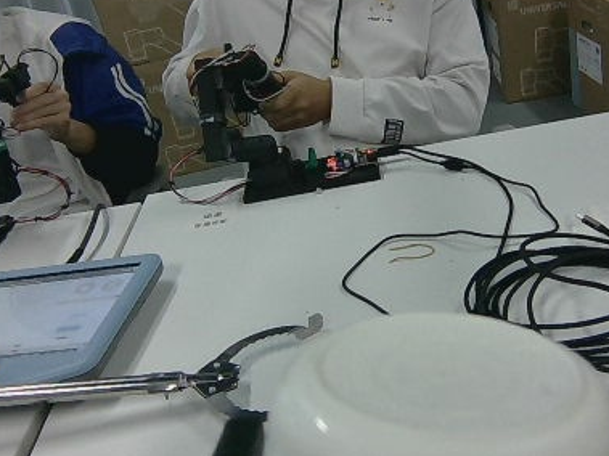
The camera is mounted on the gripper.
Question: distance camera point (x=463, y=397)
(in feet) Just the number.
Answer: 0.4

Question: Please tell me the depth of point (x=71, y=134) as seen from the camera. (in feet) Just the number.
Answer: 4.4

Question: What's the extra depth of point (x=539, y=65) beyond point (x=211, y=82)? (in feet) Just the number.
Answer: 6.1

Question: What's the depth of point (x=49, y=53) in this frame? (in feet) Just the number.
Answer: 4.7

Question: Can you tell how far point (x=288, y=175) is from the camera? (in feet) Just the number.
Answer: 3.5

